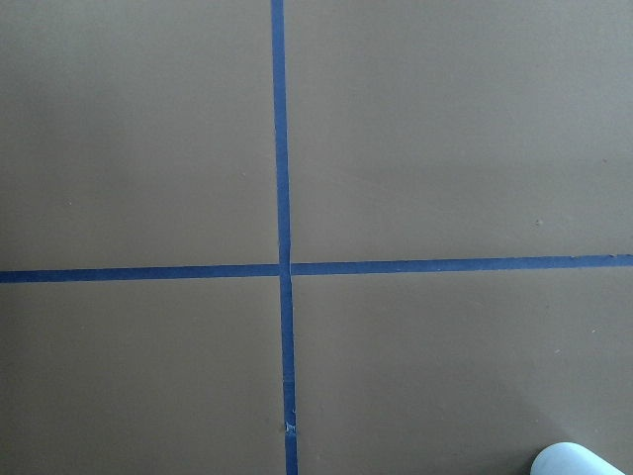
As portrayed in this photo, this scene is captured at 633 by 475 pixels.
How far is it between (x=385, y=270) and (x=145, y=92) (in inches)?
9.41

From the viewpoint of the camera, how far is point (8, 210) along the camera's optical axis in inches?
14.66

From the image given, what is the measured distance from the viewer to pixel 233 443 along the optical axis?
15.06 inches

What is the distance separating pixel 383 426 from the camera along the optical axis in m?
0.382

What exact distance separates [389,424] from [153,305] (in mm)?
217

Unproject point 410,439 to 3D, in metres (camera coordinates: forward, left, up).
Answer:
(0.382, -0.078, -0.166)

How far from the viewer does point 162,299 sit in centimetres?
37.6

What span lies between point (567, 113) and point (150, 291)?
36.4 centimetres

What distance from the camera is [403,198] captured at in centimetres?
37.0

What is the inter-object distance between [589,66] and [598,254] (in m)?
0.150

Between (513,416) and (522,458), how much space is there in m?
0.038

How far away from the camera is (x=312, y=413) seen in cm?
38.2

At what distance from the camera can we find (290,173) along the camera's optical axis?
0.370 metres

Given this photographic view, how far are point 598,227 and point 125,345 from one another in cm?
39.7

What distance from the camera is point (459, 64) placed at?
0.364 metres

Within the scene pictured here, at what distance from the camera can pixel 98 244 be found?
1.227ft

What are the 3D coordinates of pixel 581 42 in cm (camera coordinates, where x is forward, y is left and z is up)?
(36.2, -20.9, 15.7)

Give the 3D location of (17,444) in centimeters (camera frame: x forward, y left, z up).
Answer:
(38.3, 25.1, -17.1)
